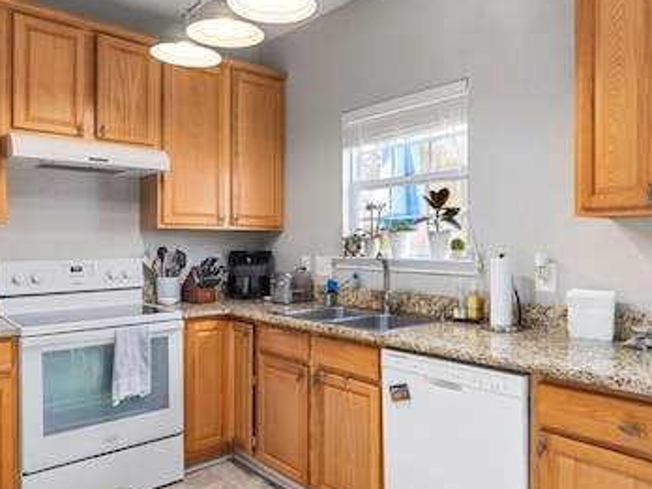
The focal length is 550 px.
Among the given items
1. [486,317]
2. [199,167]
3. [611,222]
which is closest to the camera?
[611,222]

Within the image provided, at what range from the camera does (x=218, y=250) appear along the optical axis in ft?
12.4

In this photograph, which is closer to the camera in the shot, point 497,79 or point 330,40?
point 497,79

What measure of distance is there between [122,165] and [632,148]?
2401mm

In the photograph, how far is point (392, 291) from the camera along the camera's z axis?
300cm

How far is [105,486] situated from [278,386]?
945mm

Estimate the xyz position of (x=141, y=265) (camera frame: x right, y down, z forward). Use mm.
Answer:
(-1131, 130, 3418)

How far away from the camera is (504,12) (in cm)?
247

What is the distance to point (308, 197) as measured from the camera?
362cm

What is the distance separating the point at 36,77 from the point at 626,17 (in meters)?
2.66

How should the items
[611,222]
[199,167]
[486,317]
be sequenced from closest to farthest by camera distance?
[611,222] < [486,317] < [199,167]

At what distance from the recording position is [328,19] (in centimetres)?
347

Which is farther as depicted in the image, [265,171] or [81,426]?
[265,171]

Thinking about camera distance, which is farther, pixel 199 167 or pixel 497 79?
pixel 199 167

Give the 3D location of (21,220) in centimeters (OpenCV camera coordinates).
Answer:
(-165, -13, 305)

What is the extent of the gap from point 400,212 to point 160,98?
5.08 feet

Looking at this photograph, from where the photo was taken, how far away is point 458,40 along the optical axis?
268 centimetres

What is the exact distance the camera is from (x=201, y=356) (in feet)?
10.1

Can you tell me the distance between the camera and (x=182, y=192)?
131 inches

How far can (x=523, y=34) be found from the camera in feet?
7.86

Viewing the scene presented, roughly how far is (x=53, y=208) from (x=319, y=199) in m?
1.55

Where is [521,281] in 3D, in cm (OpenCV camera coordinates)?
(86, 17, 240)

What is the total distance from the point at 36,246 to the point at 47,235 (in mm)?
86
